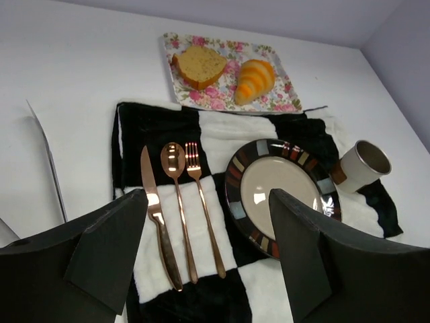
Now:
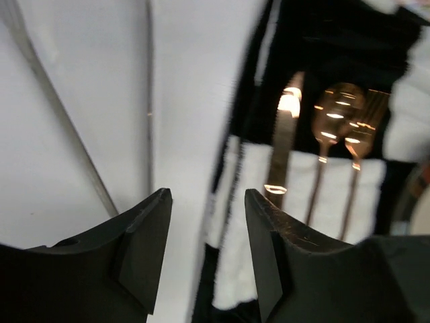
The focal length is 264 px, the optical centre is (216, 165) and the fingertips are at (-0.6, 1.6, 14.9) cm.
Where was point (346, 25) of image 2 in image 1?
[160, 119]
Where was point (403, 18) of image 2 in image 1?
[187, 110]
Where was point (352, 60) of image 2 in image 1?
[171, 133]
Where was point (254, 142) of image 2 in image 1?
[131, 186]
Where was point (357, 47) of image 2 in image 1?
[170, 127]
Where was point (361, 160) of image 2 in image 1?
[199, 179]
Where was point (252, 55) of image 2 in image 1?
[114, 145]
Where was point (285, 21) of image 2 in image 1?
[127, 124]
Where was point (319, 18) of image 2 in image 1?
[145, 119]
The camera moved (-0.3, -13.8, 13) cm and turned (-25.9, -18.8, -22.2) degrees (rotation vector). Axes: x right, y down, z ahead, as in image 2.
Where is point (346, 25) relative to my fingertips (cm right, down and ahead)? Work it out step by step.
In image 1: (160, 119)
Lens distortion: small
Corrected for the turn = (160, 119) rotated by (25.9, 18.8, 22.2) degrees = (298, -27)
Shift in y = -27 - 25 = -52 px
Pixels from centre = -27 - 165 = -192 px
Depth = (focal length * move down - pixels from centre * move ahead) / shift = (264 * (-13.8) - (-192) * 13) / (-52) = (-3643.2 - (-2496)) / (-52) = -1147.2 / (-52) = 22.1 cm
Right of the camera ≈ 11.0 cm
Down from the camera ≈ -11.9 cm
From the fingertips = (right, down, depth) - fingertips = (11.0, -11.9, 22.1) - (-0.6, 1.6, 14.9) = (11.6, -13.5, 7.2) cm
Between the fingers? no
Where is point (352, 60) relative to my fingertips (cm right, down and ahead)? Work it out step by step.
In image 1: (171, 133)
Lens distortion: small
Corrected for the turn = (171, 133) rotated by (25.9, 18.8, 22.2) degrees = (303, -4)
Shift in y = -4 - 60 = -64 px
Pixels from centre = -4 - 165 = -169 px
Depth = (focal length * move down - pixels from centre * move ahead) / shift = (264 * (-13.8) - (-169) * 13) / (-64) = (-3643.2 - (-2197)) / (-64) = -1446.2 / (-64) = 22.6 cm
Right of the camera = (x - centre x) * depth / focal length = (352 - 216) * 22.6 / 264 = 11.6 cm
Down from the camera = (y - centre y) * depth / focal length = (60 - 165) * 22.6 / 264 = -9.0 cm
From the fingertips = (right, down, depth) - fingertips = (11.6, -9.0, 22.6) - (-0.6, 1.6, 14.9) = (12.2, -10.6, 7.7) cm
Between the fingers? no
